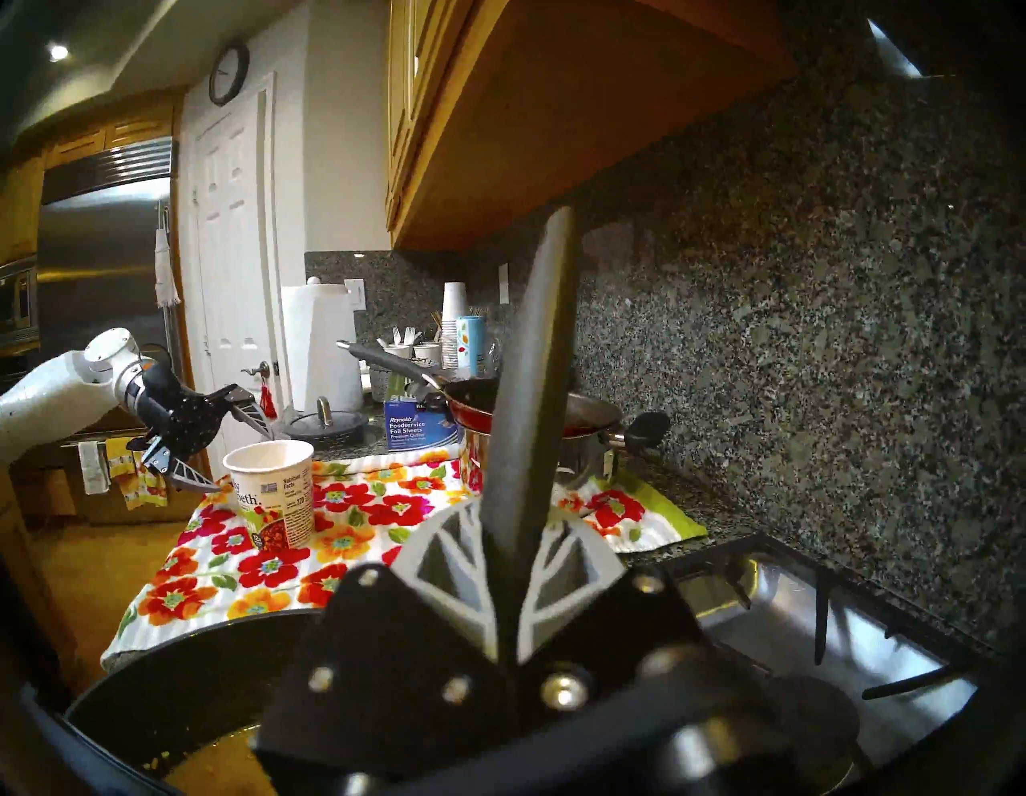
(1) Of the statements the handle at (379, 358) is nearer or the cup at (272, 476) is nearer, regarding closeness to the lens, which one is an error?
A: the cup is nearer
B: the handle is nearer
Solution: B
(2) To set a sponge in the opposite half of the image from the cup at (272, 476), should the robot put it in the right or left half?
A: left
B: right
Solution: B
